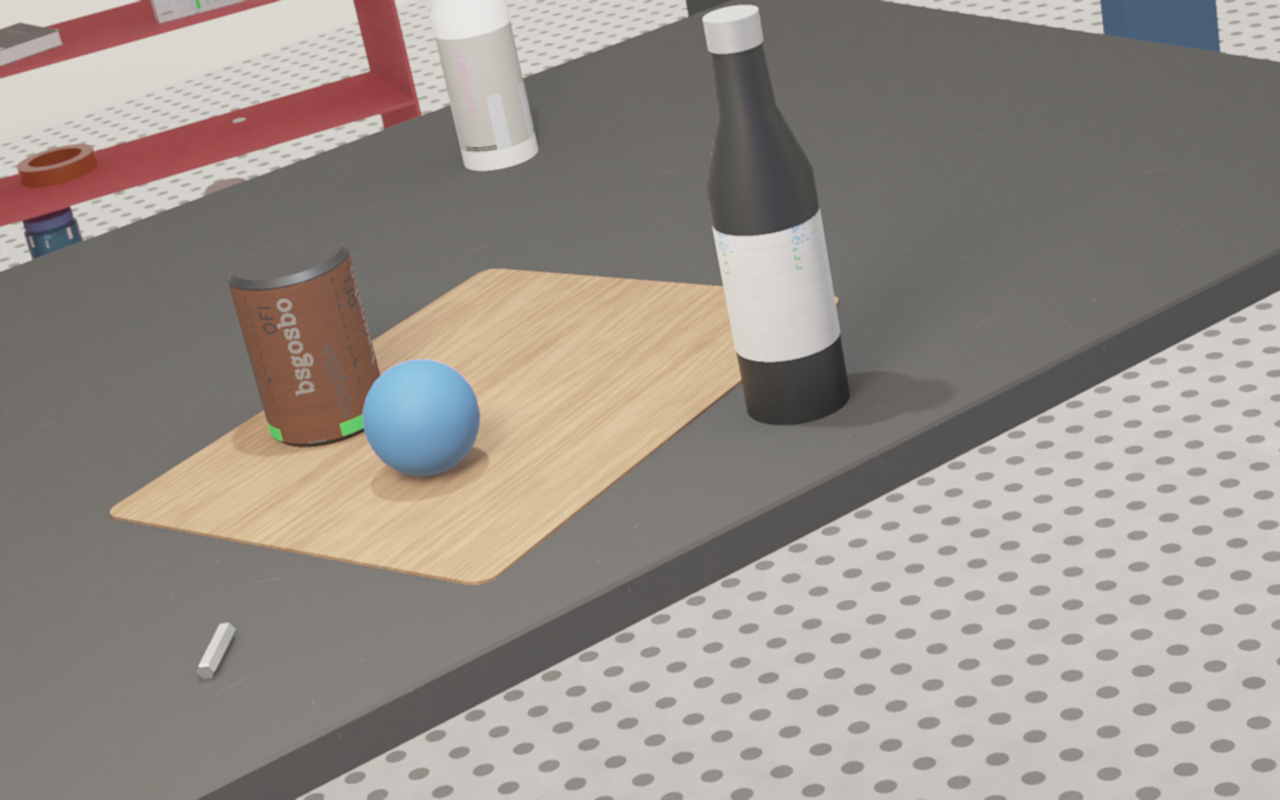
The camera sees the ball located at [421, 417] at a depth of 4.2 feet.
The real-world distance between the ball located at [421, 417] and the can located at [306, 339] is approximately 0.4 feet.
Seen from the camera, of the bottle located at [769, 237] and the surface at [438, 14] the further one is the surface at [438, 14].
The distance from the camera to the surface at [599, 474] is 4.2 feet.
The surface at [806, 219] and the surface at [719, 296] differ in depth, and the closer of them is the surface at [806, 219].
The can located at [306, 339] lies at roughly 4.4 feet from the camera.
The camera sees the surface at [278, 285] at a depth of 4.4 feet.
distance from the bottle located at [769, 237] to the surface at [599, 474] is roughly 0.5 feet
